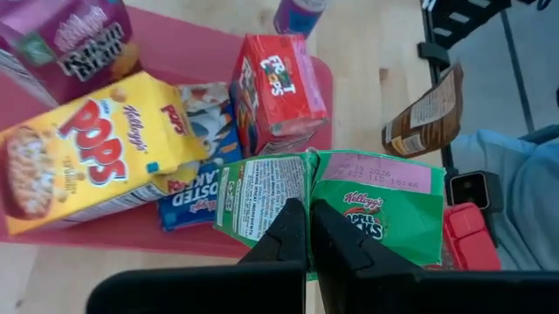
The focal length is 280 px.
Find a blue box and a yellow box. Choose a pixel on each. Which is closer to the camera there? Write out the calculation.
Blue box: pixel (187, 208), depth ≈ 22.0 cm
Yellow box: pixel (96, 157), depth ≈ 18.2 cm
Comparison: 18.2 < 22.0
Closer to the camera: yellow box
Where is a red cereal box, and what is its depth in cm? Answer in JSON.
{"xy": [280, 109], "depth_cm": 17.8}
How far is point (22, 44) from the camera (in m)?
0.143
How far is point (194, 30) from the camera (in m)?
0.252
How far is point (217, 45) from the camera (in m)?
0.267
